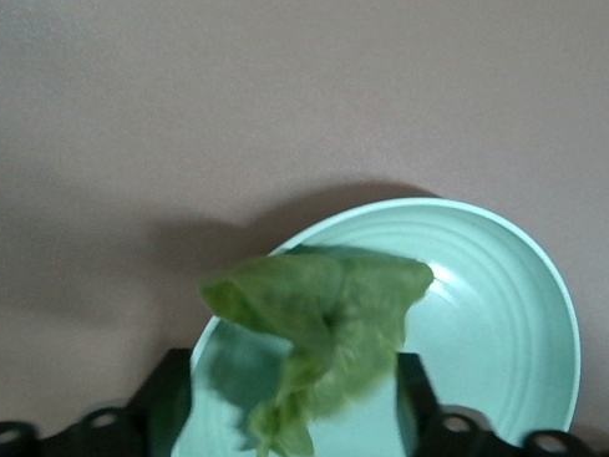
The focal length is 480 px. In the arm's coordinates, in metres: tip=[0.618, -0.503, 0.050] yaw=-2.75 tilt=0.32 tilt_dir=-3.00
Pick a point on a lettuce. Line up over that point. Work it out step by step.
Lettuce: at (320, 323)
Spot straight below the gripper: (289, 377)
Offset right in the picture ~ 0.012 m
Offset up in the picture ~ 0.018 m
Picture right, in the arm's axes = (cos(yaw), sin(yaw)) = (cos(-2.75), sin(-2.75)) = (-0.924, -0.382)
Picture up, in the arm's axes = (-sin(yaw), cos(yaw)) = (0.382, -0.924)
Move = offset right * picture right + offset up * picture up = 0.012 * (-0.924, -0.382) + 0.018 * (0.382, -0.924) = (-0.004, -0.021) m
New position = tip + move = (0.618, -0.503) + (-0.004, -0.021) = (0.614, -0.524) m
Distance to move = sqrt((-0.004)**2 + (-0.021)**2) = 0.021 m
Lined up before the move (within 0.02 m)? 0.021 >= 0.02, so no
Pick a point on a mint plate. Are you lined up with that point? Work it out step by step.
Mint plate: at (508, 323)
Spot straight below the gripper: (289, 377)
Offset right in the picture ~ 0.117 m
Offset up in the picture ~ -0.010 m (measured parallel to the ground, though from here the point appears above the landing spot)
Picture right, in the arm's axes = (cos(yaw), sin(yaw)) = (cos(-2.75), sin(-2.75)) = (-0.924, -0.382)
Picture up, in the arm's axes = (-sin(yaw), cos(yaw)) = (0.382, -0.924)
Move = offset right * picture right + offset up * picture up = 0.117 * (-0.924, -0.382) + (-0.010) * (0.382, -0.924) = (-0.112, -0.035) m
New position = tip + move = (0.618, -0.503) + (-0.112, -0.035) = (0.506, -0.538) m
Distance to move = sqrt((-0.112)**2 + (-0.035)**2) = 0.117 m
Lined up (within 0.02 m)? 0.117 >= 0.02, so no
